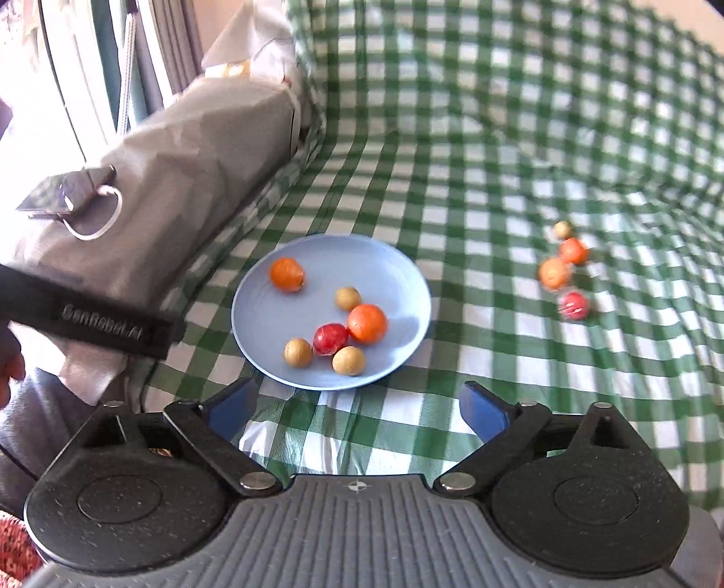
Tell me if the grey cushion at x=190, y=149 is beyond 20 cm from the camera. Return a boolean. True
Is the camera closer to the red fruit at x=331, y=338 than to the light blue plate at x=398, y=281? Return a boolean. True
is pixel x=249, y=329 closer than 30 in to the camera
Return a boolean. True
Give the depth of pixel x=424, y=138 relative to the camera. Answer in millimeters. Close to 552 mm.
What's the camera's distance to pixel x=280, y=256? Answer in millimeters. Roughly 367 mm.
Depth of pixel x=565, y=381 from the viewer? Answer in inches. 11.0 in or so.
